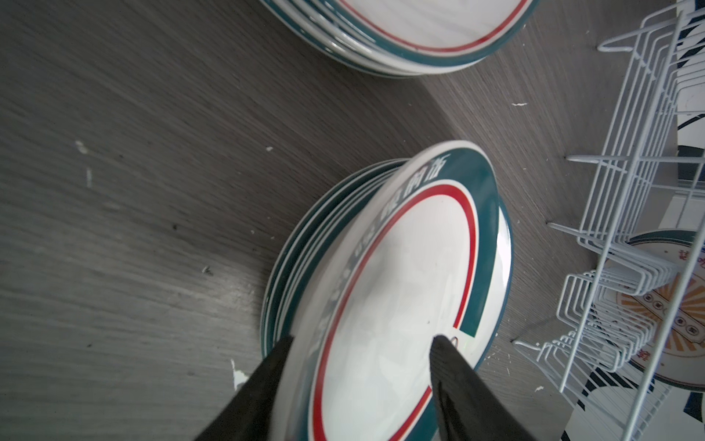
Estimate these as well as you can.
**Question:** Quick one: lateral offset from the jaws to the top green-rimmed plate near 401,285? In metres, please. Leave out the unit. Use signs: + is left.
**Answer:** -0.024

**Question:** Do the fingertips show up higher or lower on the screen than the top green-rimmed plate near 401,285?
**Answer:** lower

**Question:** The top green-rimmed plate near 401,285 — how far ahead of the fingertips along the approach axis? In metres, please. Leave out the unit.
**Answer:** 0.047

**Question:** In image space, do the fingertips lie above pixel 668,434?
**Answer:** yes

